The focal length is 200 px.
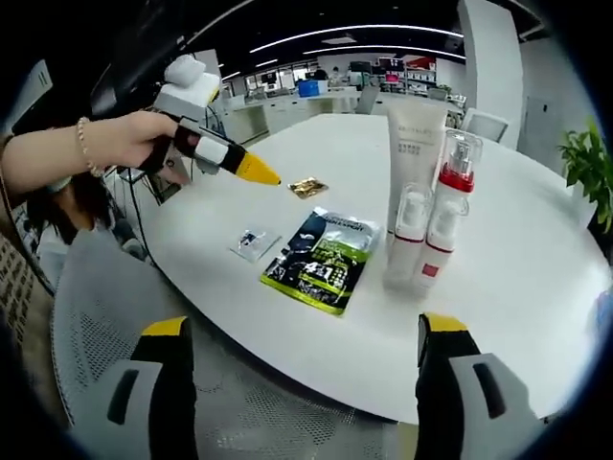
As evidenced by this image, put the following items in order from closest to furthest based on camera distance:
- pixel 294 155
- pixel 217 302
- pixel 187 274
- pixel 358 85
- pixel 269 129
pixel 217 302 < pixel 187 274 < pixel 294 155 < pixel 269 129 < pixel 358 85

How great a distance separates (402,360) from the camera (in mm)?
146

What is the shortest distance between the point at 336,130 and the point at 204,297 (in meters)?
0.737

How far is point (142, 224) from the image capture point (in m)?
0.426

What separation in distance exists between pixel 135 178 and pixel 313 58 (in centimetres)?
592.0

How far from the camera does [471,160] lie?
0.125 m

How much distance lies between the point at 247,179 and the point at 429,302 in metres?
0.242

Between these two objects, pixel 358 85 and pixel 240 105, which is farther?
pixel 358 85

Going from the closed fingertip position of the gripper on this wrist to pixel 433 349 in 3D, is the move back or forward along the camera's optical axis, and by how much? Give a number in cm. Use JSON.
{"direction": "back", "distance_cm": 6.3}

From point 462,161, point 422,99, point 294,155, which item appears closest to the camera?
point 462,161

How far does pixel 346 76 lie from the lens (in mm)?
4077

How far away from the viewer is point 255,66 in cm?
411.2

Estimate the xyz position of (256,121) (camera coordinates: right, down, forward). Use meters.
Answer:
(-0.901, -2.030, 3.314)

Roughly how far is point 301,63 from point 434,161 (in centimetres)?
606.3

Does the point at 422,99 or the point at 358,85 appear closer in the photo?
the point at 422,99

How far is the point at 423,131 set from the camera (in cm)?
14.6

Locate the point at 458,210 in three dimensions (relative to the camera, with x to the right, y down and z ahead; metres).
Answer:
(0.120, -0.015, 0.123)

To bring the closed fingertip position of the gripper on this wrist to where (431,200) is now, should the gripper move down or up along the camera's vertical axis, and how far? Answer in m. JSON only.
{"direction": "up", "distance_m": 0.080}

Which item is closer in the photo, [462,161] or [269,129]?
[462,161]

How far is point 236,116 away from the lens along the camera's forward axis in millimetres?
3056

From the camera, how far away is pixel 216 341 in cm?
20.0

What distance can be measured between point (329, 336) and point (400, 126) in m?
0.215

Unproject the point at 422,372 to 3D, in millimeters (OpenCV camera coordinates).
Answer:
(52, 63, 61)

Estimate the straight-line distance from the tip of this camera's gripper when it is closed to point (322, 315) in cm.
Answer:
8.2

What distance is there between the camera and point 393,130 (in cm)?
16.2

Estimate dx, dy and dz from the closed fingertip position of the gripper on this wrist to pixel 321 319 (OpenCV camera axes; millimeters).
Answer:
(7, 39, 70)

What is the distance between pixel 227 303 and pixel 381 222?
0.247 metres
